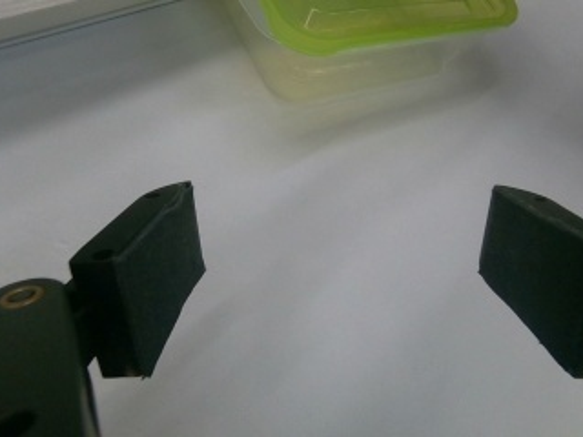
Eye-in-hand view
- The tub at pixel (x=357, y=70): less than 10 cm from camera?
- no
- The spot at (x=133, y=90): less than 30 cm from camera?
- yes
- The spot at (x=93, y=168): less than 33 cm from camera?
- yes
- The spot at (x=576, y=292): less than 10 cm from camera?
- yes
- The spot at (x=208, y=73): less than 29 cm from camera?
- yes
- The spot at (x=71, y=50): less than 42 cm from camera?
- yes
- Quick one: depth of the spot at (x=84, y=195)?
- 15.5 cm
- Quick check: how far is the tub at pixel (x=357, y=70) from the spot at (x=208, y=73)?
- 8.7 cm
